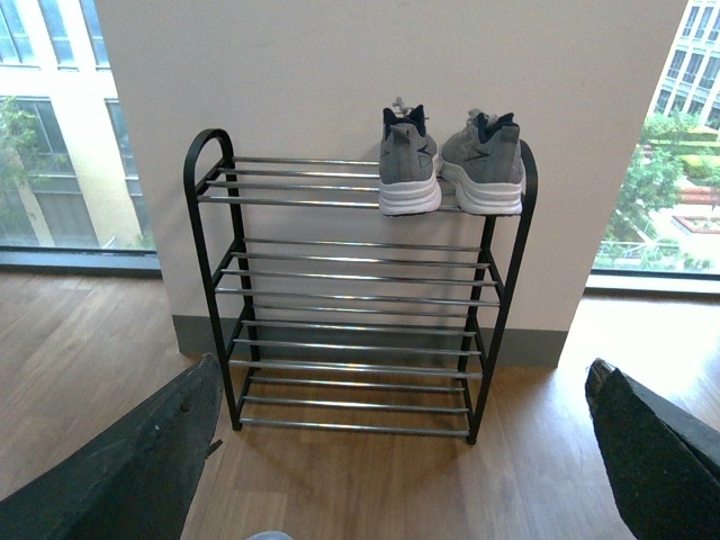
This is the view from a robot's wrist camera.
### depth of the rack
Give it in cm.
91.6 centimeters.

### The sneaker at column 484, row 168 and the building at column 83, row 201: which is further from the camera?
The building.

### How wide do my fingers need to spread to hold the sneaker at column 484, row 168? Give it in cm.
10.6 centimeters.

